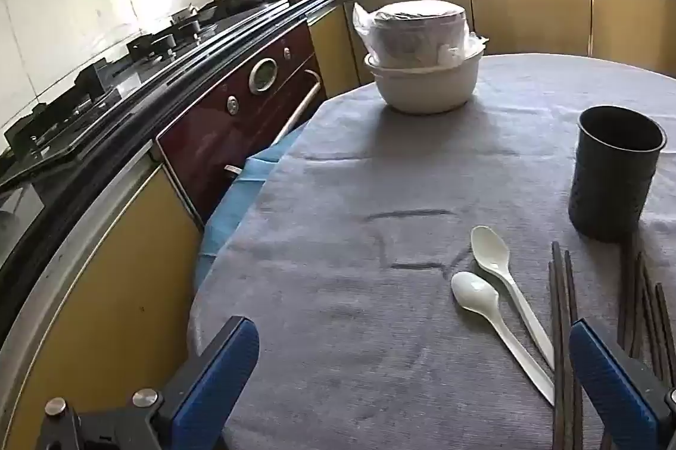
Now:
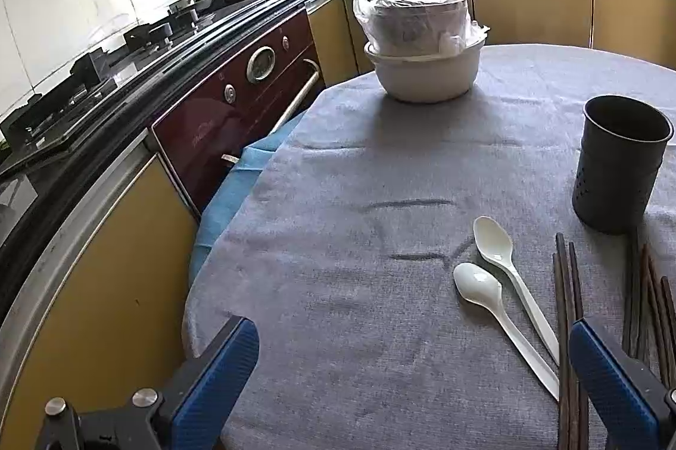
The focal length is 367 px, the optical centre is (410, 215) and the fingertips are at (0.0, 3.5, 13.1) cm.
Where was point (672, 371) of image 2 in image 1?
[666, 376]
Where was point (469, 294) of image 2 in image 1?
[467, 302]
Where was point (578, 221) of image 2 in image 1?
[574, 229]
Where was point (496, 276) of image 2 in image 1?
[493, 284]
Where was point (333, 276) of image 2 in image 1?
[334, 285]
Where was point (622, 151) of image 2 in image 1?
[615, 161]
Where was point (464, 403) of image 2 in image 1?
[461, 407]
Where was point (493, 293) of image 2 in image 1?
[490, 301]
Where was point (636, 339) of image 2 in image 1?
[631, 345]
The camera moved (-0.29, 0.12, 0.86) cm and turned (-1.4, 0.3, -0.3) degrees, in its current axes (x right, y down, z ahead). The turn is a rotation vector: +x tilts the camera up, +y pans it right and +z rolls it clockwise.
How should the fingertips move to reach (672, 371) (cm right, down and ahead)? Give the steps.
Same point in image 1: (666, 376)
Lens distortion: too large to triangulate
Estimated depth ≈ 19.3 cm
Right of the camera ≈ 18.6 cm
Down from the camera ≈ 11.1 cm
Offset = (right, down, depth) − fingertips = (18.6, 11.1, 19.3) − (0.0, 3.5, 13.1) = (18.6, 7.6, 6.2) cm
Between the fingers? no
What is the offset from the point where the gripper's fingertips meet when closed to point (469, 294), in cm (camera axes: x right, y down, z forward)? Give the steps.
Same point in image 1: (467, 302)
Lens distortion: small
Corrected for the turn = (467, 302) rotated by (1.4, -0.3, 0.3) degrees = (464, 293)
Disparity in x = 464 − 469 = -5 px, too small to triangulate
Estimated depth ≈ 27.1 cm
Right of the camera ≈ 4.5 cm
Down from the camera ≈ 6.0 cm
Offset = (right, down, depth) − fingertips = (4.5, 6.0, 27.1) − (0.0, 3.5, 13.1) = (4.5, 2.5, 14.0) cm
Between the fingers? no
